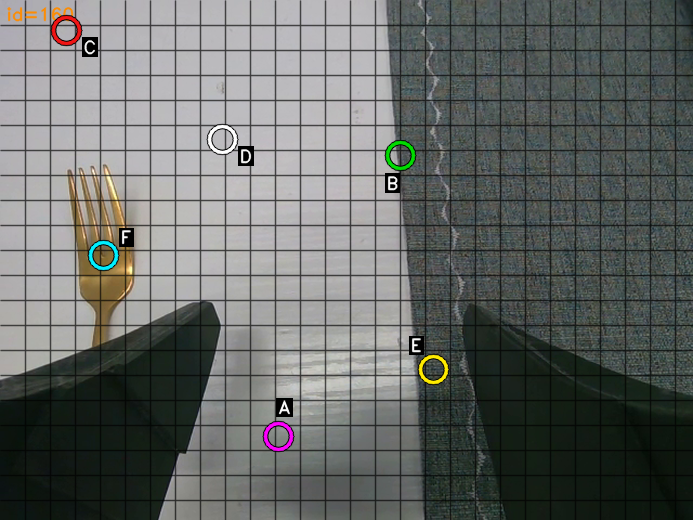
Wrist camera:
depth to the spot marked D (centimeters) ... 21
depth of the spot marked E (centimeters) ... 17
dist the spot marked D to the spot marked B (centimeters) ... 9
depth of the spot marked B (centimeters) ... 21
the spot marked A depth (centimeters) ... 17
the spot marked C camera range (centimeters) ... 24
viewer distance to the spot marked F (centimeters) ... 19
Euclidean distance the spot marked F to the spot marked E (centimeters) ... 15
